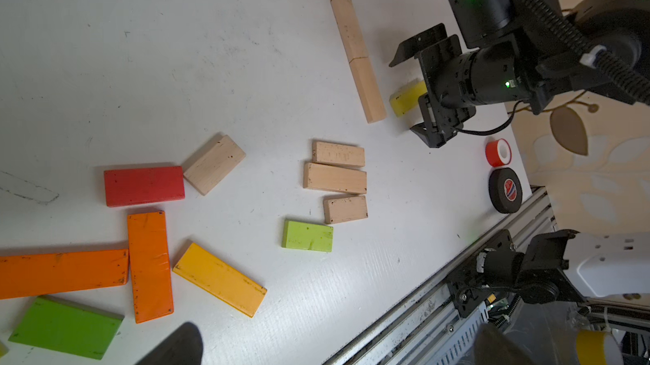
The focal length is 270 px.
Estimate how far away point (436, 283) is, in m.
0.433
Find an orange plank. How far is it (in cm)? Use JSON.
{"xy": [20, 276], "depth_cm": 20.4}
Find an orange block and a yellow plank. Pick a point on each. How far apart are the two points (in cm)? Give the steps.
Orange block: at (149, 257), depth ≈ 24.4 cm
Yellow plank: at (198, 266), depth ≈ 26.1 cm
Gap across the image ≈ 3.7 cm
Depth gap = 26.1 - 24.4 = 1.7 cm
Total distance = sqrt(gap across the image^2 + depth gap^2) = sqrt(3.7^2 + 1.7^2) = 4.1 cm
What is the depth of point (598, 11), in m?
0.212
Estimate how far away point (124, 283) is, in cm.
23.2
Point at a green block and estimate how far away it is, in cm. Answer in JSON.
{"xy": [61, 325], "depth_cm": 21.1}
